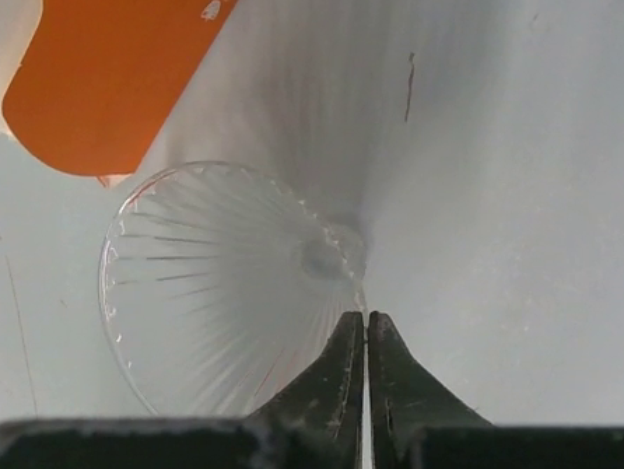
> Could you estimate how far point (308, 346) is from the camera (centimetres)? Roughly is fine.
Looks like 25 cm.
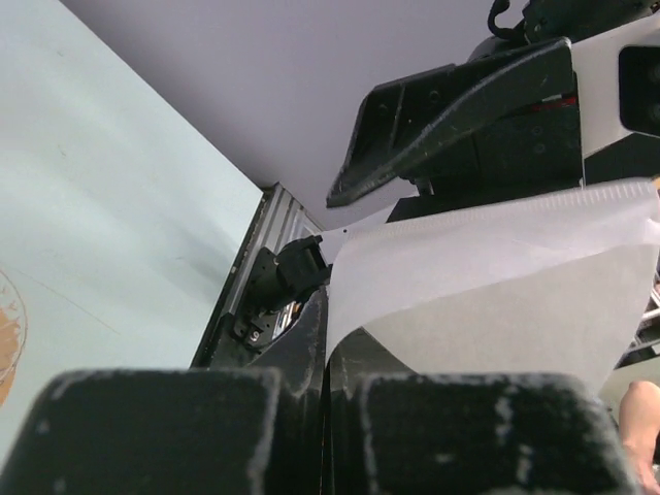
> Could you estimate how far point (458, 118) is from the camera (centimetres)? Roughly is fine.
Looks like 18 cm.
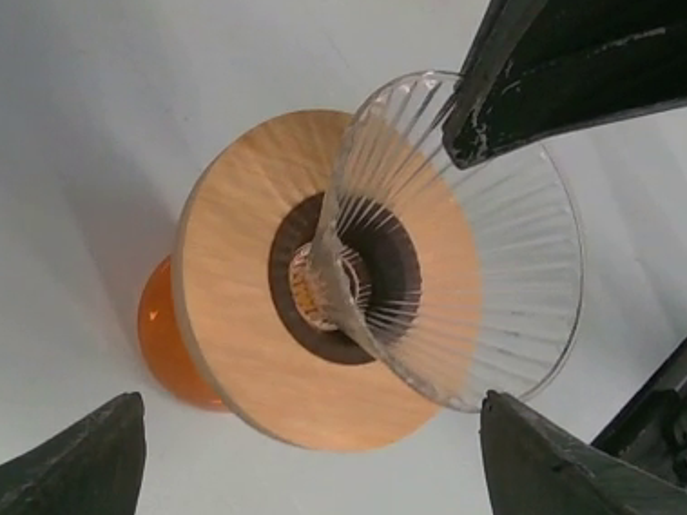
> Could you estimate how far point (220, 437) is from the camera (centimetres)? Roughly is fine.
Looks like 36 cm.
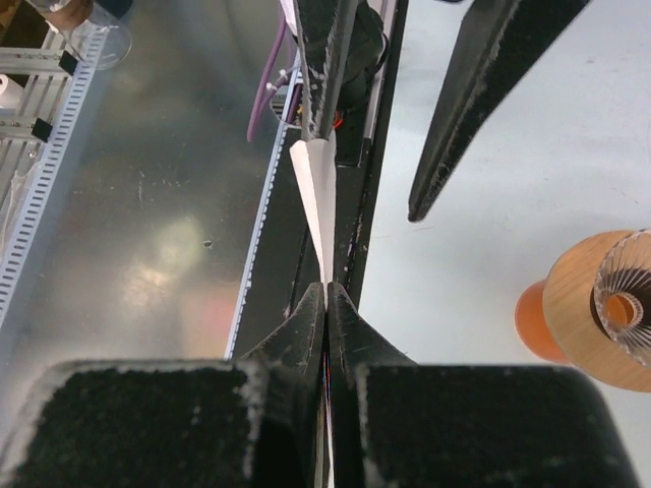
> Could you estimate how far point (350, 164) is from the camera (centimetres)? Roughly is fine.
Looks like 51 cm.
